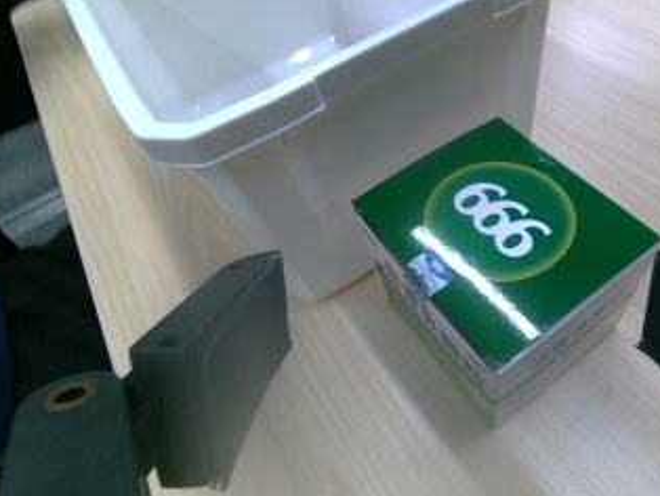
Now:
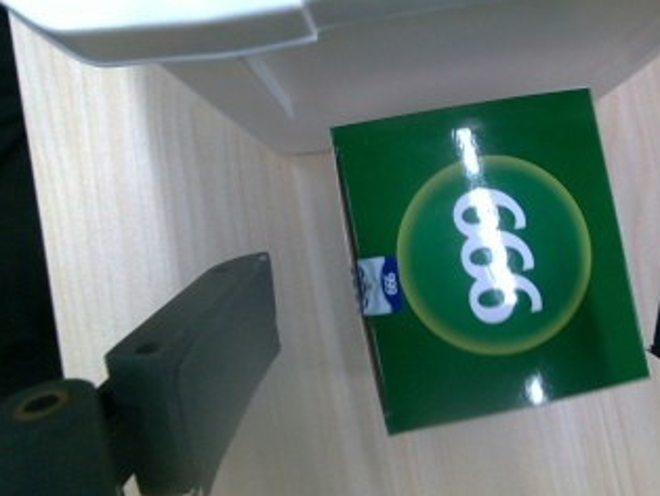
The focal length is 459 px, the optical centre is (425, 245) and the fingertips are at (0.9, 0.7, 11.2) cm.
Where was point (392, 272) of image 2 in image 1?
[434, 258]
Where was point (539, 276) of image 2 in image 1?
[536, 214]
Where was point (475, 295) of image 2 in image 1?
[500, 244]
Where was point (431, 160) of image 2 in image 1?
[427, 184]
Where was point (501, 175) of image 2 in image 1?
[477, 174]
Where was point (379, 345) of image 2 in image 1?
[450, 309]
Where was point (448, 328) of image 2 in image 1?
[492, 272]
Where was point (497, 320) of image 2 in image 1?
[525, 251]
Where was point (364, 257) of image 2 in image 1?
[410, 260]
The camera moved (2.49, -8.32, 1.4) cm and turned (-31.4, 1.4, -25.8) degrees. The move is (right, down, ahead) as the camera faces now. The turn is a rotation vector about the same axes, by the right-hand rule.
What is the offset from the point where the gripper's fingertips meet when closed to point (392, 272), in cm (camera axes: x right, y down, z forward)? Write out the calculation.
In image 1: (434, 258)
Lens distortion: small
With the camera's turn undone = (434, 258) rotated by (31.4, -1.4, 25.8) degrees = (478, -7)
Shift in y = -7 - 272 = -279 px
Pixels from centre = -7 - 245 = -252 px
Depth = (focal length * move down - pixels from centre * move ahead) / shift = (459 * (-8.32) - (-252) * 1.4) / (-279) = (-3818.88 - (-352.8)) / (-279) = -3466.08 / (-279) = 12.4 cm
Right of the camera = (x - centre x) * depth / focal length = (392 - 425) * 12.4 / 459 = -0.9 cm
Down from the camera = (y - centre y) * depth / focal length = (272 - 245) * 12.4 / 459 = 0.7 cm
Offset = (right, down, depth) - fingertips = (-0.9, 0.7, 12.4) - (0.9, 0.7, 11.2) = (-1.8, 0.0, 1.2) cm
Between the fingers? maybe
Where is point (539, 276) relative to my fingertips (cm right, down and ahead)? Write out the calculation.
In image 1: (536, 214)
Lens distortion: small
With the camera's turn undone = (536, 214) rotated by (31.4, -1.4, 25.8) degrees = (609, -2)
Shift in y = -2 - 276 = -278 px
Pixels from centre = -2 - 245 = -247 px
Depth = (focal length * move down - pixels from centre * move ahead) / shift = (459 * (-8.32) - (-247) * 1.4) / (-278) = (-3818.88 - (-345.8)) / (-278) = -3473.08 / (-278) = 12.5 cm
Right of the camera = (x - centre x) * depth / focal length = (539 - 425) * 12.5 / 459 = 3.1 cm
Down from the camera = (y - centre y) * depth / focal length = (276 - 245) * 12.5 / 459 = 0.8 cm
Offset = (right, down, depth) - fingertips = (3.1, 0.8, 12.5) - (0.9, 0.7, 11.2) = (2.2, 0.1, 1.3) cm
Between the fingers? maybe
